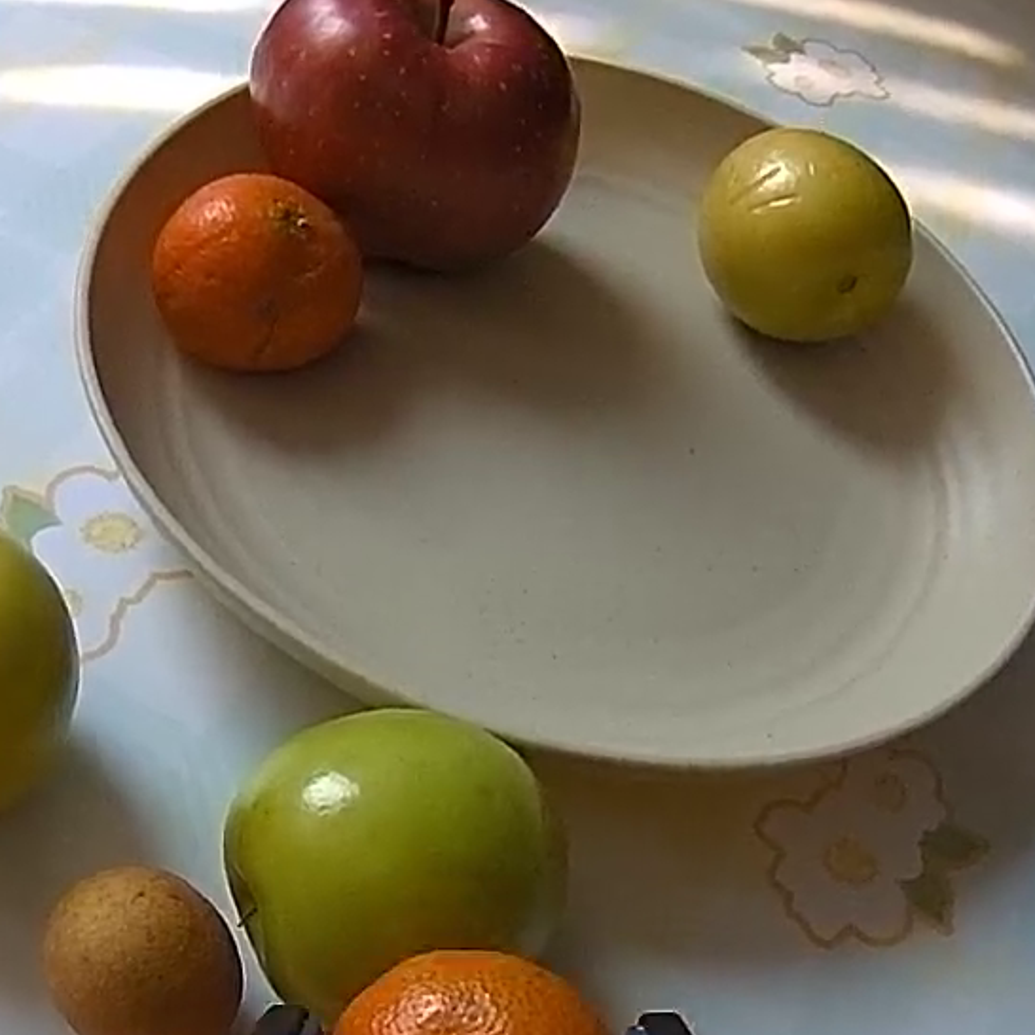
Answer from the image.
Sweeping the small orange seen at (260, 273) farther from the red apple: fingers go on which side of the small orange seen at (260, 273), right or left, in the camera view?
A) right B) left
A
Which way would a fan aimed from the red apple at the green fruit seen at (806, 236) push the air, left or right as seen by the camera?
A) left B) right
B
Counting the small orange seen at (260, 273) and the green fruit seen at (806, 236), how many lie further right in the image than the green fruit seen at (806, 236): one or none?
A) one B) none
B
